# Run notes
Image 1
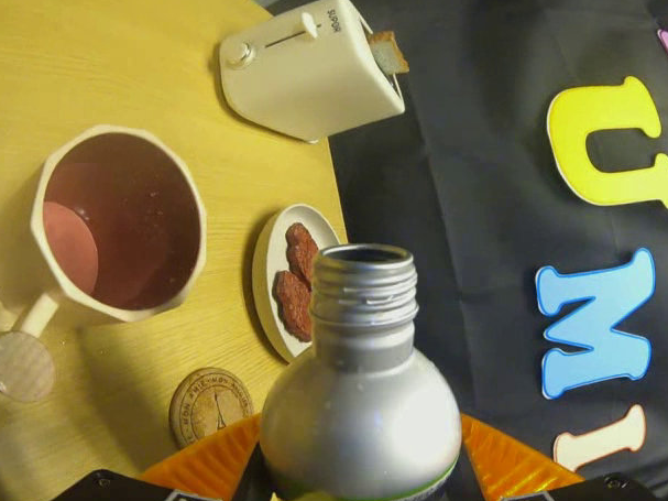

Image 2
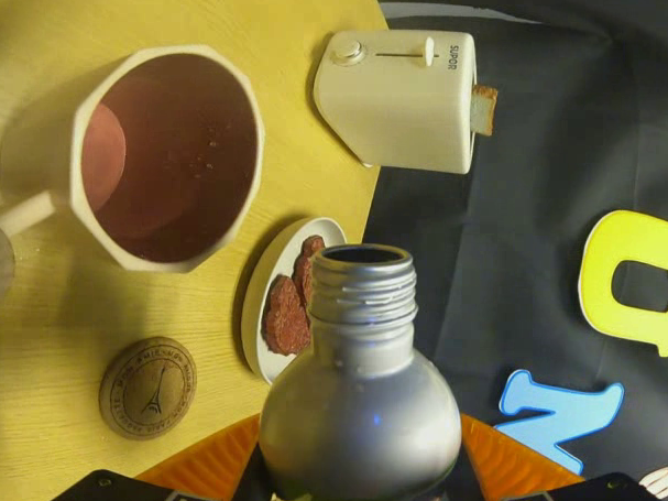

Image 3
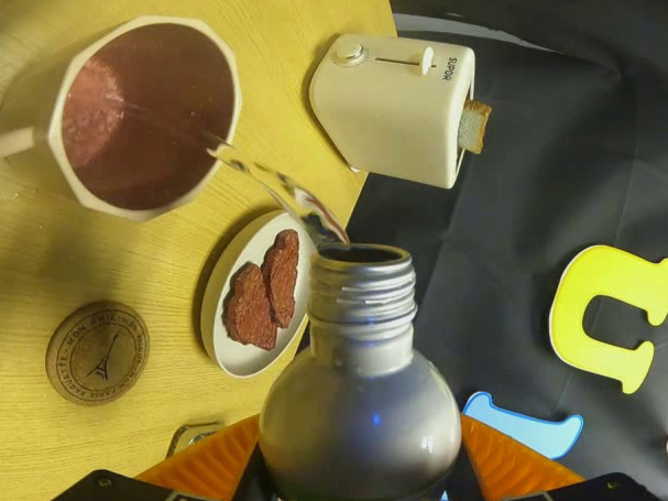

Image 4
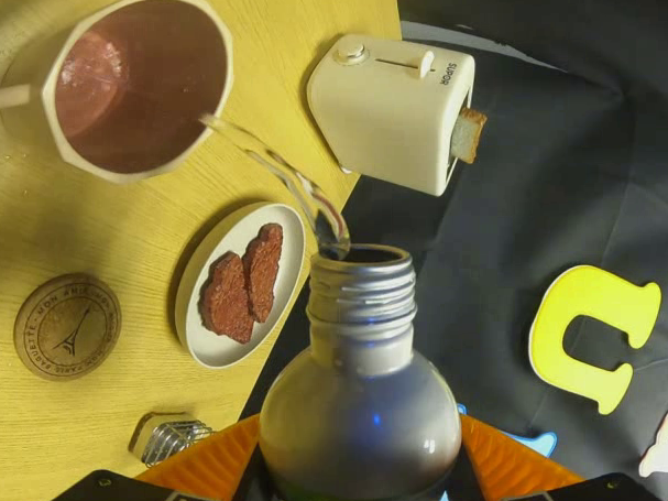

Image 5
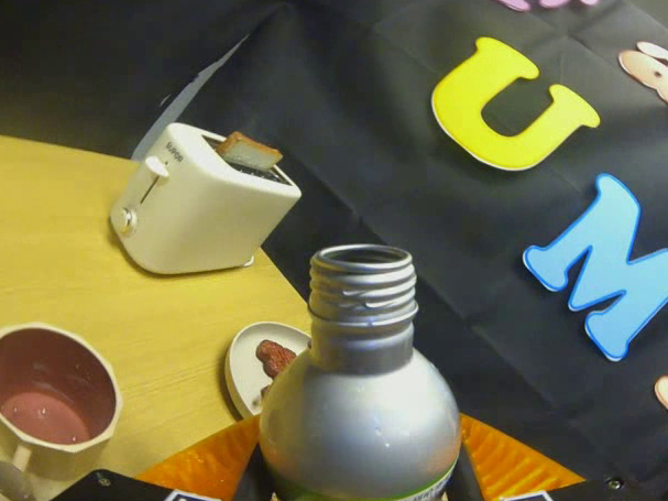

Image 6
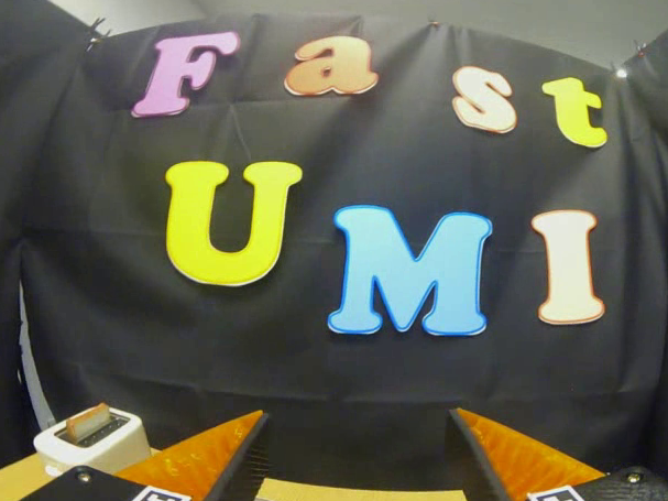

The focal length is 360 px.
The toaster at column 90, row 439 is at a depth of 404 millimetres.
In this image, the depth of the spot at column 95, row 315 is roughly 744 millimetres.
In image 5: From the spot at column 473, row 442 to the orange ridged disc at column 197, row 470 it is 93 millimetres.
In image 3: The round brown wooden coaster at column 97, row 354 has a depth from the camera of 229 millimetres.
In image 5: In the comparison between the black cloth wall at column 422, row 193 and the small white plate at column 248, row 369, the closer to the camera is the small white plate.
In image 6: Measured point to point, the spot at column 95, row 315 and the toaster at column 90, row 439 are 425 millimetres apart.
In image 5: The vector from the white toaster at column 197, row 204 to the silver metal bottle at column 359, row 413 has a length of 384 millimetres.
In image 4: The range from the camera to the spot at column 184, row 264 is 337 millimetres.
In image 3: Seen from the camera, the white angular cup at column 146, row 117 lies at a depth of 168 millimetres.
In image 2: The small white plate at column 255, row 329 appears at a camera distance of 331 millimetres.
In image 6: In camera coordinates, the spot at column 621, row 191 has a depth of 685 millimetres.
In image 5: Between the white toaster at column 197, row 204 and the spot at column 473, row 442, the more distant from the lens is the white toaster at column 197, row 204.
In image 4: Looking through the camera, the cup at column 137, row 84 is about 164 millimetres away.
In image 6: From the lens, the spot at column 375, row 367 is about 680 millimetres away.
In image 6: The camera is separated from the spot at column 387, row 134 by 759 millimetres.
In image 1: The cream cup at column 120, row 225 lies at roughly 183 millimetres from the camera.
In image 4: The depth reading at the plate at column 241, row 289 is 408 millimetres.
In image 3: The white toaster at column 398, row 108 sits 358 millimetres from the camera.
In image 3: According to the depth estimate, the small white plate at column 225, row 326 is 371 millimetres from the camera.
